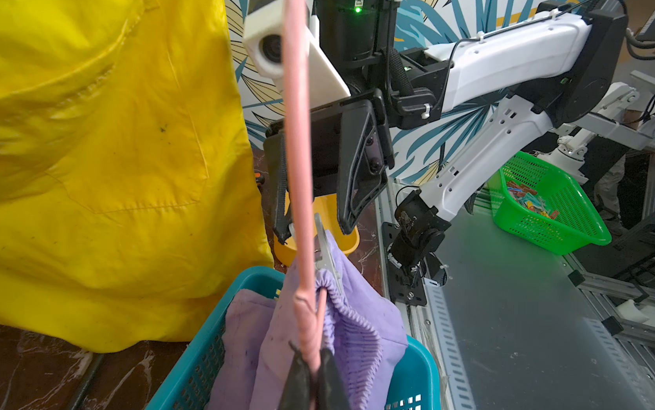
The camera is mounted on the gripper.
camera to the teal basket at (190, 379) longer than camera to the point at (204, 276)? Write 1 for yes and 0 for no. 0
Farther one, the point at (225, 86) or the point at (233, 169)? The point at (233, 169)
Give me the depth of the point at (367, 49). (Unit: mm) Approximately 242 mm
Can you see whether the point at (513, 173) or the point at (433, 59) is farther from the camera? The point at (513, 173)
